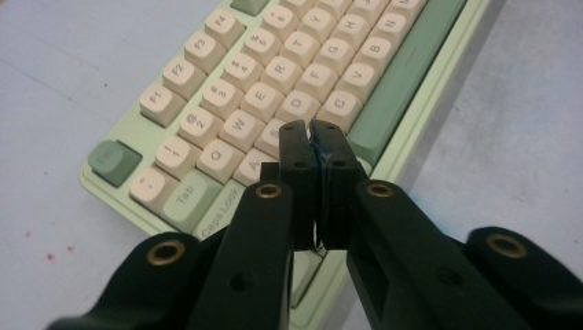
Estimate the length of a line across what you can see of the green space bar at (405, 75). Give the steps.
True size ≈ 1.7 cm
Endpoints: (389, 67), (420, 83)
Size in pixels = sqrt((420 - 389)^2 + (83 - 67)^2) = 35 px
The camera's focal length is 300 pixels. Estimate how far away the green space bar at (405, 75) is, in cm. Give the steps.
Distance from the camera = focal length * true size / size in pixels = 300 * 1.7 / 35 = 14.6 cm
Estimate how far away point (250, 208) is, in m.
0.071
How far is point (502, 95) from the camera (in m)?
0.165
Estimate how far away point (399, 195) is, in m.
0.075
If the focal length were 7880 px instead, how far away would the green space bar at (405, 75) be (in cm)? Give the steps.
Distance from the camera = focal length * true size / size in pixels = 7880 * 1.7 / 35 = 382.7 cm
